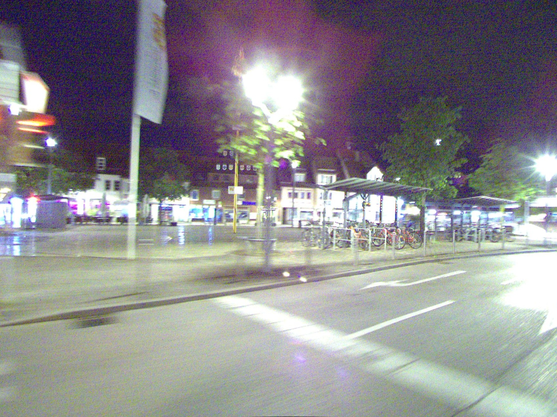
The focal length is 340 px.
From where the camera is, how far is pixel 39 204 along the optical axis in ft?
92.9

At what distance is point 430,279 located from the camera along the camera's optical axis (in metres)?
8.07

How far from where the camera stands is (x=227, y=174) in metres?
56.9

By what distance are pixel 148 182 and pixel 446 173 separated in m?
37.3

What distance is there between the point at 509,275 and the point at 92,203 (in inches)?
2152

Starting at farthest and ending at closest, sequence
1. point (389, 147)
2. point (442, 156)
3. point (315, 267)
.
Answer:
point (389, 147)
point (442, 156)
point (315, 267)

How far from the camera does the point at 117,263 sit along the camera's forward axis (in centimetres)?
890

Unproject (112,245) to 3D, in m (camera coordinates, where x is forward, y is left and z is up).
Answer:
(13.55, 6.43, -1.38)

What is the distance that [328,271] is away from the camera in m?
8.60

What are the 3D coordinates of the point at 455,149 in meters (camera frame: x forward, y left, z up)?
(16.91, -8.89, 2.83)

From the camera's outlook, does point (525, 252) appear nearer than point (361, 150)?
Yes

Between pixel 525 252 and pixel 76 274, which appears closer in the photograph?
pixel 76 274

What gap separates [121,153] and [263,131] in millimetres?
51169

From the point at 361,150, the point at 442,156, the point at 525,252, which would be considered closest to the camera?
the point at 525,252

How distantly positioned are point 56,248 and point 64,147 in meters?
37.5

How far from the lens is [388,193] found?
51.6 ft

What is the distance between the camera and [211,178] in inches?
2215

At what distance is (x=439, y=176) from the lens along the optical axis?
17.0 m

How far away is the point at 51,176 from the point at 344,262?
38086 mm

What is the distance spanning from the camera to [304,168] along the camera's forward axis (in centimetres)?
5959

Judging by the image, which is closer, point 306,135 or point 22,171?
point 306,135

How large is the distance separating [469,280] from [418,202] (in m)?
10.5

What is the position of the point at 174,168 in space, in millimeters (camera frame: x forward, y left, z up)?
(43900, 13052, 4908)
